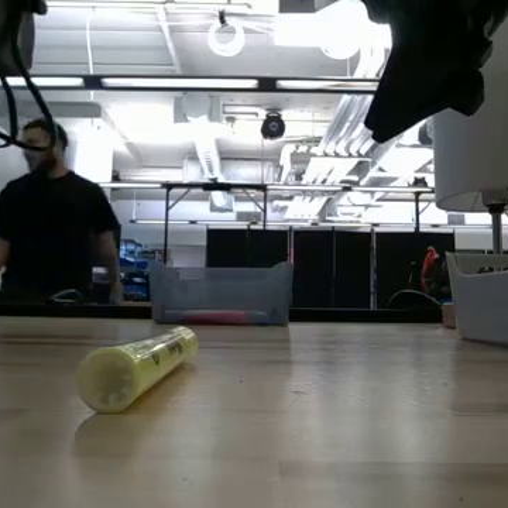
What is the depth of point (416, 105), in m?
0.370
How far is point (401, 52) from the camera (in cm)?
33.8
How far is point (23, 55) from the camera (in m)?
0.367
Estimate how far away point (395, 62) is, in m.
0.340
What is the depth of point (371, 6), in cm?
38.6
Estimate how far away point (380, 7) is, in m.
0.384
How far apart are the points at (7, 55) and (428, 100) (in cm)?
32.8
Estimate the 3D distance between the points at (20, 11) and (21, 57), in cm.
3.3
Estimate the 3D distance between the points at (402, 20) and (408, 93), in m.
0.049
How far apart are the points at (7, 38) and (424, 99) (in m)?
0.326
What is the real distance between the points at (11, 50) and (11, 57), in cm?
0.5
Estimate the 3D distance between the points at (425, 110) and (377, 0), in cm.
10.0
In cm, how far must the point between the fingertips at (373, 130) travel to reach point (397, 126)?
2.1
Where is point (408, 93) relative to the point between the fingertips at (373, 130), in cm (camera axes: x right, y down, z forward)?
1.7, -1.8, -3.2
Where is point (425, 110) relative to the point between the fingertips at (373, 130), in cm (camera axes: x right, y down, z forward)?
4.1, -1.5, -0.2
